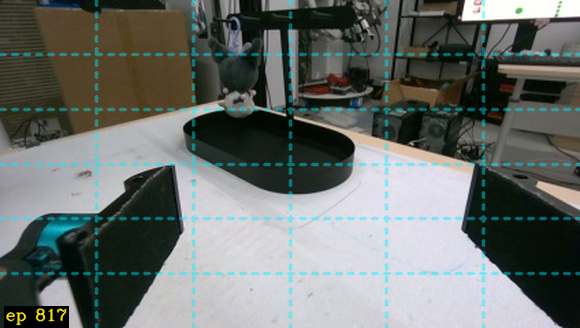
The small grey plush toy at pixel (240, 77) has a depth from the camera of 482 mm.
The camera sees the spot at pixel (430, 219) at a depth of 298 mm.
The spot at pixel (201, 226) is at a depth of 295 mm.
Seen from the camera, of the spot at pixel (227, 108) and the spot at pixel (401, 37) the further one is the spot at pixel (401, 37).
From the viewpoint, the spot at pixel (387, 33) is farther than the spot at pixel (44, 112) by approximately 1521 mm.
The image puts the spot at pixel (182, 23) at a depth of 1955 mm.
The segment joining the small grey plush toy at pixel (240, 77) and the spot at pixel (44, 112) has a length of 1841 mm.
